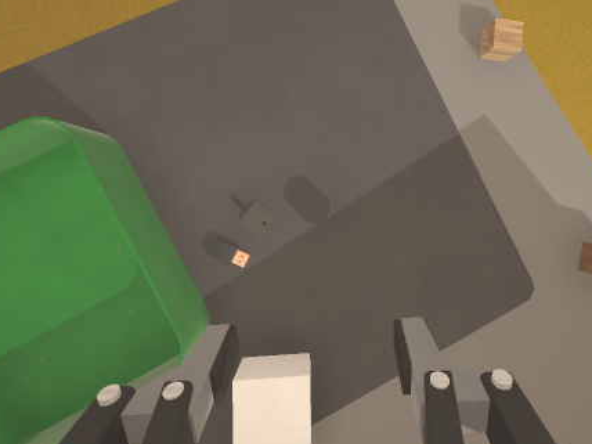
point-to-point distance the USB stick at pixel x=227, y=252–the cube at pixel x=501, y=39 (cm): 33
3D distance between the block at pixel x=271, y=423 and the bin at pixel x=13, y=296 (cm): 25
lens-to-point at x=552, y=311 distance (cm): 34
